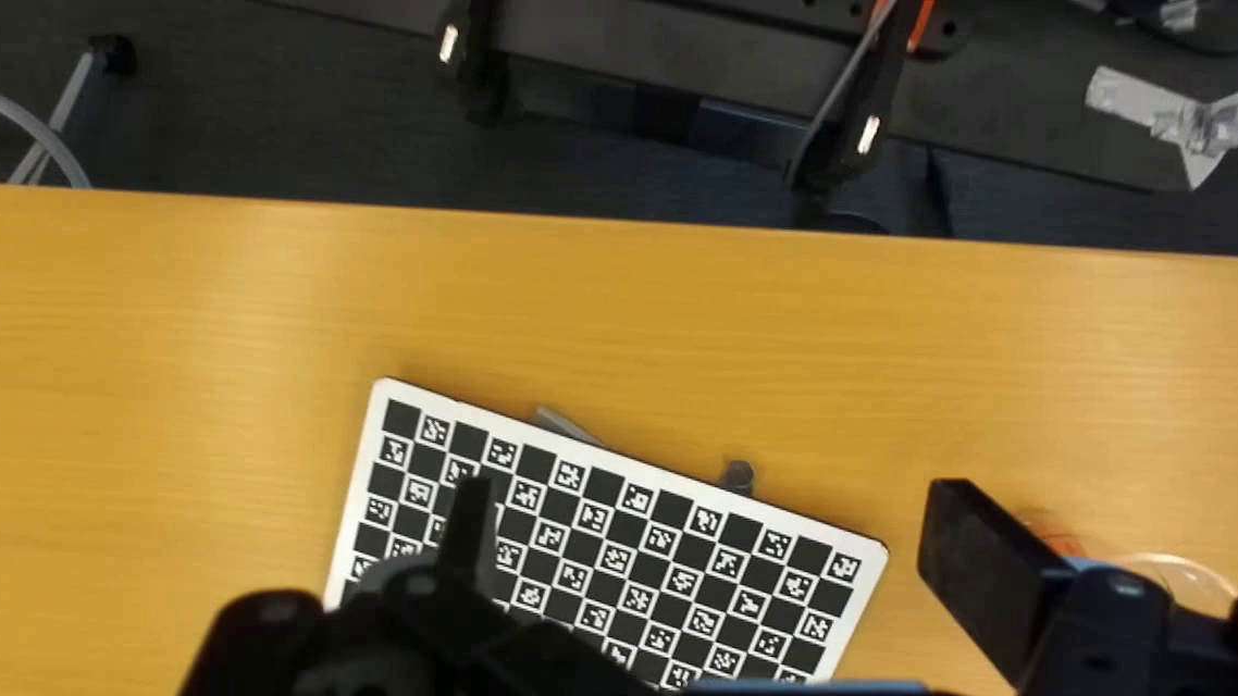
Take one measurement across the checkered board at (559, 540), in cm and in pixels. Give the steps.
Actual size ≈ 30.1 cm
Opposite edges: (349, 491), (860, 612)
Apparent size = sqrt((860 - 349)^2 + (612 - 491)^2) = 525 px
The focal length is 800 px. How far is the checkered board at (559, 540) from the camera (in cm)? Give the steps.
Distance = focal length * actual size / apparent size = 800 * 30.1 / 525 = 45.9 cm
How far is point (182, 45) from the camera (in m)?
1.505
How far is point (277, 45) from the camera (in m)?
1.485
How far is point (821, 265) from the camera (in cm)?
42.9
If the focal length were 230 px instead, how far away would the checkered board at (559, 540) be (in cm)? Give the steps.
Distance = focal length * actual size / apparent size = 230 * 30.1 / 525 = 13.2 cm
